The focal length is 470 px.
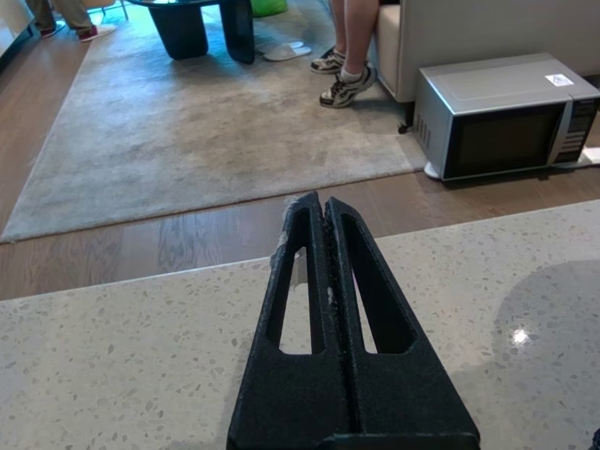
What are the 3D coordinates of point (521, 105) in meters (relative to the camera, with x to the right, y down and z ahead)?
(0.698, -0.380, 1.489)

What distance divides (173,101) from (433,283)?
92.21 inches

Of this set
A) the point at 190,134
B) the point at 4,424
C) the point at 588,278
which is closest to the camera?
the point at 4,424

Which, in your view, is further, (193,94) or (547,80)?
(193,94)

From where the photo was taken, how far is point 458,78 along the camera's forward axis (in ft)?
5.428

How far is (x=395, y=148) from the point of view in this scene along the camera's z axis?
1.873m

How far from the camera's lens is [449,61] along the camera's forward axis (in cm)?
174.6

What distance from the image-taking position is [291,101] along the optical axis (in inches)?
88.74

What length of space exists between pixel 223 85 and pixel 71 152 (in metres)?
0.848

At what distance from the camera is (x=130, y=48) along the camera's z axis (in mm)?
3030

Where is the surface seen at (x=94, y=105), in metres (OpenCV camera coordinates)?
(-1.111, -0.647, 2.426)

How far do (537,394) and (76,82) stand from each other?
9.803 feet

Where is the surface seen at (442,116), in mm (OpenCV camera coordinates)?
(473, -365, 1572)

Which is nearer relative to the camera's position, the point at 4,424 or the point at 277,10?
the point at 4,424

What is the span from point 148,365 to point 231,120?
6.681 feet

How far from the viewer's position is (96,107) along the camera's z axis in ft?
7.851

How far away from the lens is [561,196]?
157.2 cm

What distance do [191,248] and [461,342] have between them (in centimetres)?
139.4

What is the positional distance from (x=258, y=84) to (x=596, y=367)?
2.384m

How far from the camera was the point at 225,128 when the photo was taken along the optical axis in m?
2.113

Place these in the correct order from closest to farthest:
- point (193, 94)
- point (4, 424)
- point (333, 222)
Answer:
point (333, 222) → point (4, 424) → point (193, 94)

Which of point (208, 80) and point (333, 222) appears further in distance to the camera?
point (208, 80)

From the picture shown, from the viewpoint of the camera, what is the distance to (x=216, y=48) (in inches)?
112.54
